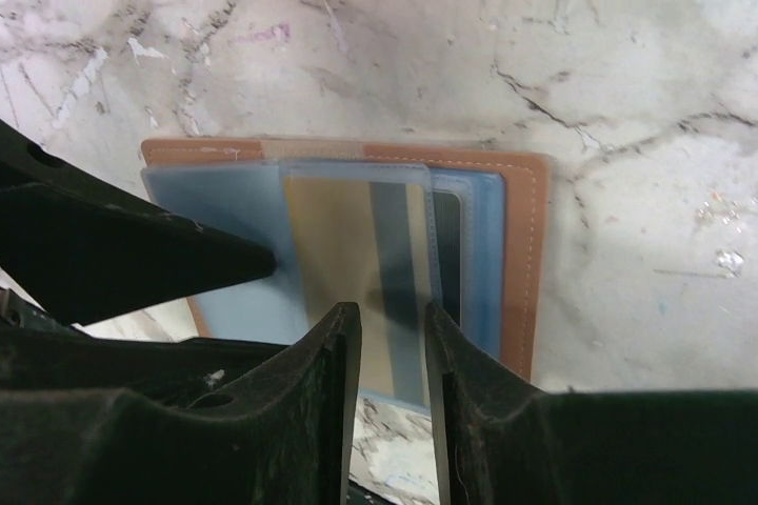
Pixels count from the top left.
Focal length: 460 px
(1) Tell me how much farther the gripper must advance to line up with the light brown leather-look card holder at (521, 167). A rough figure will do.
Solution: About 0.02 meters.
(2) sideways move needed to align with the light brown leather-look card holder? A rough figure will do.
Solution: Right by 0.04 meters.
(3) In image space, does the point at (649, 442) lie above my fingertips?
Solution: No.
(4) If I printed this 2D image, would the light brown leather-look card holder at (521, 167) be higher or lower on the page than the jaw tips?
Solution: Higher.
